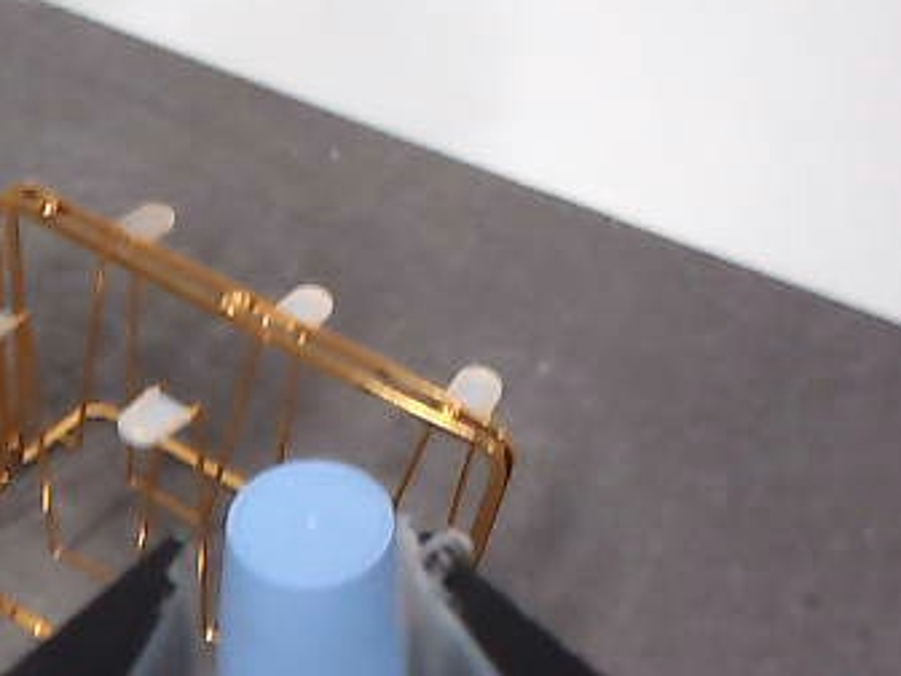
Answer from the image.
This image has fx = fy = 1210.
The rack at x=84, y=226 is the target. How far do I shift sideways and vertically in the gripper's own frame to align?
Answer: 9.4 cm left, then 6.4 cm down
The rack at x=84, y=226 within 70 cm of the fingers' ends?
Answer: yes
